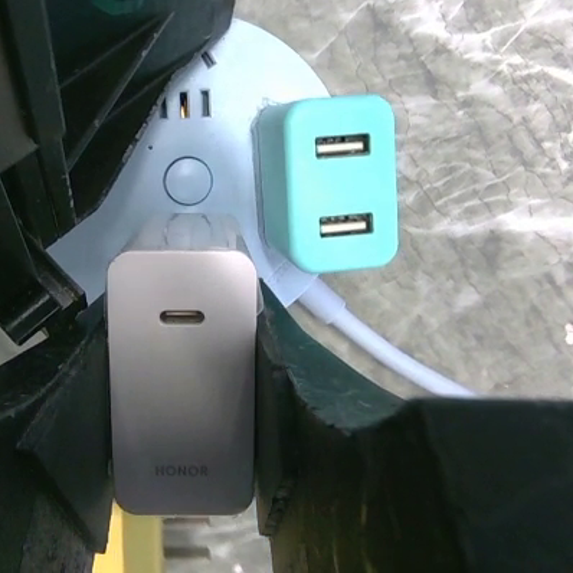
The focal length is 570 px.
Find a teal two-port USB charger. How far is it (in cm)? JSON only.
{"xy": [326, 182], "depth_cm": 13.9}
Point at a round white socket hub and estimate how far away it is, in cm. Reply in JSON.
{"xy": [197, 177], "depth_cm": 16.5}
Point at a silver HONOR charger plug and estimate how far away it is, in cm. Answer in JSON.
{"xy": [182, 379], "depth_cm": 11.0}
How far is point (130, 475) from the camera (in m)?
0.111
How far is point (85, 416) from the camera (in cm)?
9.7
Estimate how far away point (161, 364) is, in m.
0.110
